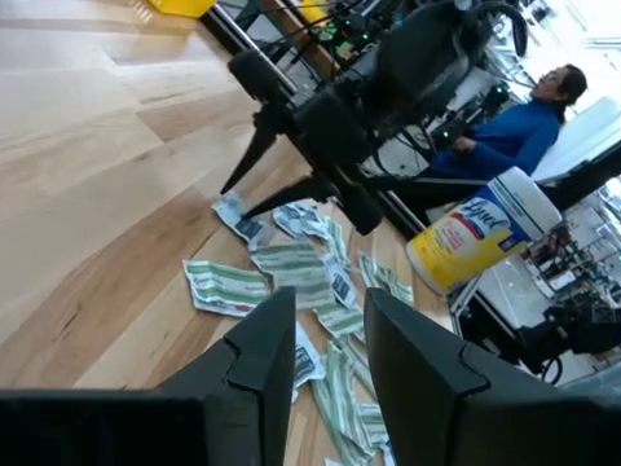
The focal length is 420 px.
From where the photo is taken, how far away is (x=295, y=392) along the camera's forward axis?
296 millimetres

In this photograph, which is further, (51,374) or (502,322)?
(502,322)

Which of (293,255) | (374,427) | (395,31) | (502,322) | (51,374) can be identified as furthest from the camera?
(502,322)

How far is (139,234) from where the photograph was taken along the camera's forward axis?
27.9cm

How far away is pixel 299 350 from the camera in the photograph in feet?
1.055

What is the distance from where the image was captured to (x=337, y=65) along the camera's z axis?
176.5 centimetres

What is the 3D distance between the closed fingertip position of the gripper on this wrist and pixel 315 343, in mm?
255

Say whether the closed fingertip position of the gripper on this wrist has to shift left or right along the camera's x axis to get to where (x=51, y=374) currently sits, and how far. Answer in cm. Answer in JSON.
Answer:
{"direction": "left", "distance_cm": 12.2}

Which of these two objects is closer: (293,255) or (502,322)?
(293,255)

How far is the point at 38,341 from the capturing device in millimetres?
187

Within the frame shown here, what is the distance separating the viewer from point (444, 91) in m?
0.307

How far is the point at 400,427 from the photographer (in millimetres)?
81

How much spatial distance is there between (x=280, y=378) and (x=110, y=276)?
19.8 cm

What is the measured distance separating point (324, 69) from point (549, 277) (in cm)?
376.4

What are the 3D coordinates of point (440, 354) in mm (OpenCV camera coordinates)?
(21, 20, 70)

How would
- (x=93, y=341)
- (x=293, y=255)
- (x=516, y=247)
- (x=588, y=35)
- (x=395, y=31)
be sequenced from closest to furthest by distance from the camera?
(x=93, y=341)
(x=395, y=31)
(x=293, y=255)
(x=516, y=247)
(x=588, y=35)

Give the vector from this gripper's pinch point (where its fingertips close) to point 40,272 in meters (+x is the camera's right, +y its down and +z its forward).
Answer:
(-0.145, 0.000, 0.099)

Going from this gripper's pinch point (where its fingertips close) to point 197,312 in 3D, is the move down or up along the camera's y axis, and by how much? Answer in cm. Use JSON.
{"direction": "down", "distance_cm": 3.3}

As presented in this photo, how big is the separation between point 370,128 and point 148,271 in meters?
0.198

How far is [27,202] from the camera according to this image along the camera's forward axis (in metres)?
0.228

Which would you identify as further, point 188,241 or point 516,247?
point 516,247

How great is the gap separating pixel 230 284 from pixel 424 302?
39.9cm

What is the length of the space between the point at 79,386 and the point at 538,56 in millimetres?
5342

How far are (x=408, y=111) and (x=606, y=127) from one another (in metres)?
4.942

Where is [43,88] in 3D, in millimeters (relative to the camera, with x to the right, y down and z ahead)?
(-197, -106, 298)

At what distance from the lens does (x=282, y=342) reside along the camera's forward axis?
7.5cm

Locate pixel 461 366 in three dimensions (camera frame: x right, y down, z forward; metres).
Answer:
(0.023, 0.021, 0.066)
